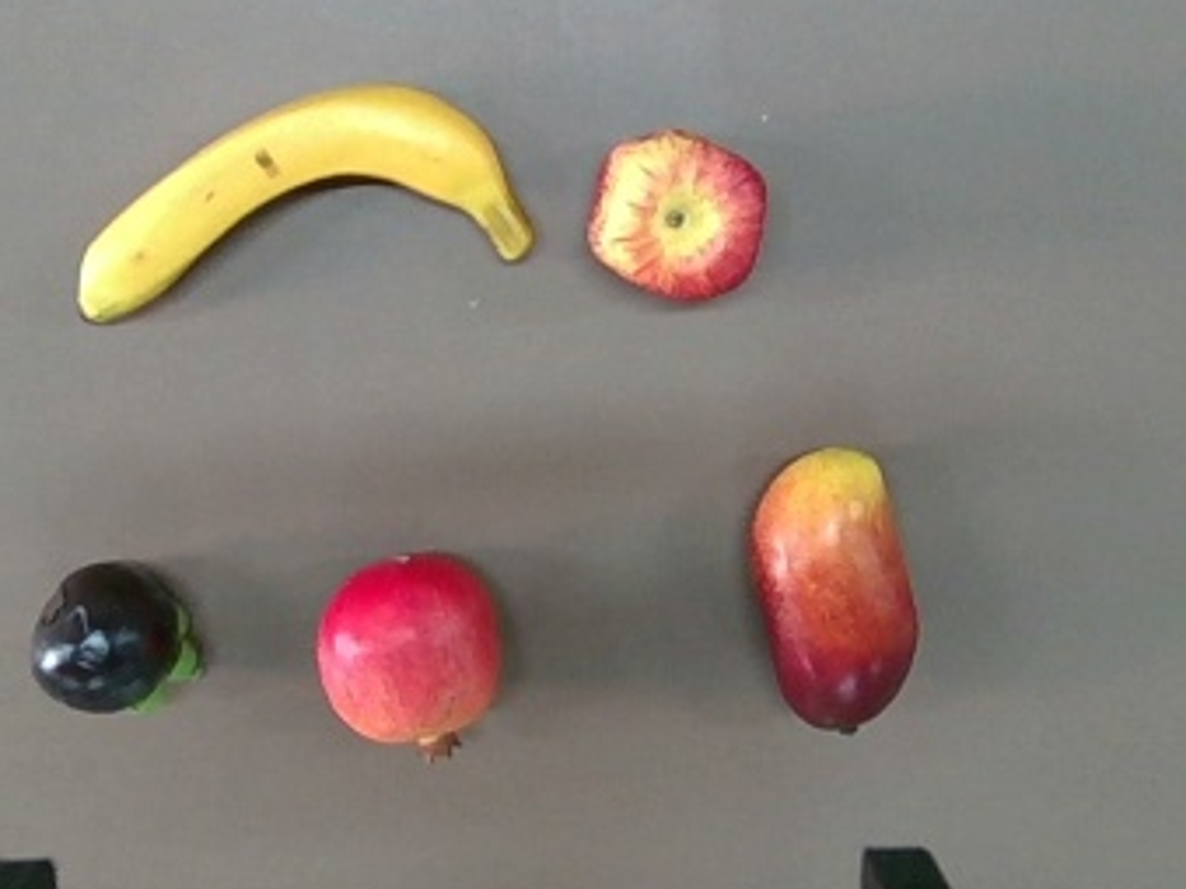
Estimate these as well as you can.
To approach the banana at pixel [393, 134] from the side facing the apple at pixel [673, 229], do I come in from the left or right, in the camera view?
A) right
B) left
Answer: A
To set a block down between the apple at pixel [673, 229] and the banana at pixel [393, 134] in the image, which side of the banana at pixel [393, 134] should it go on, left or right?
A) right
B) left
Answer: A
